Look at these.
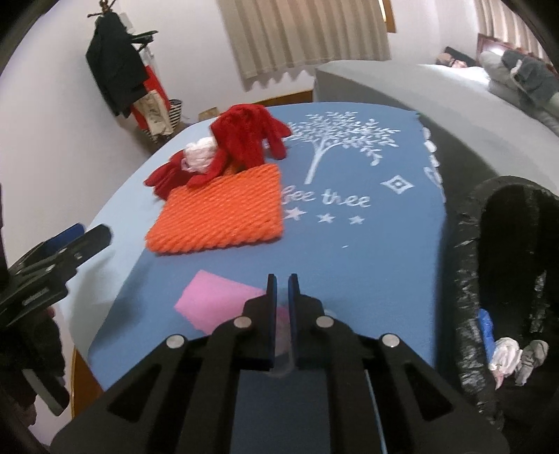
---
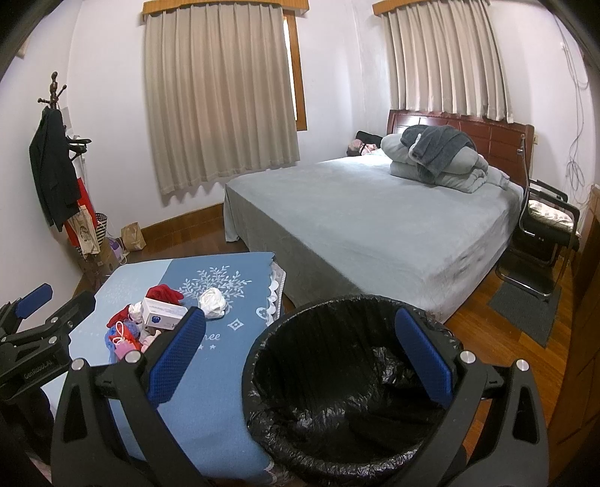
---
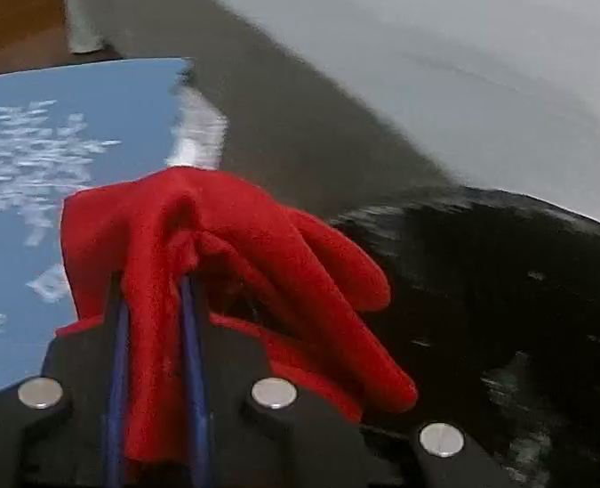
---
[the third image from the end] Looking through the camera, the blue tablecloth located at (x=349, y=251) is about 15.7 cm away.
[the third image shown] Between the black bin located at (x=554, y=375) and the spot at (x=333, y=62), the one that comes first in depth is the black bin located at (x=554, y=375).
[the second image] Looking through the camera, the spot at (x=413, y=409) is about 29.1 cm away.
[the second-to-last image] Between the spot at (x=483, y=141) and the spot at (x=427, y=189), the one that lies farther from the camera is the spot at (x=483, y=141).
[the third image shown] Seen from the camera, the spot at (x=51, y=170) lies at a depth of 37.2 cm.
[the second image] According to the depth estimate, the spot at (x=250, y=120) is 202.9 cm from the camera.
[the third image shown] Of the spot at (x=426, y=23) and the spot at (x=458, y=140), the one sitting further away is the spot at (x=426, y=23).
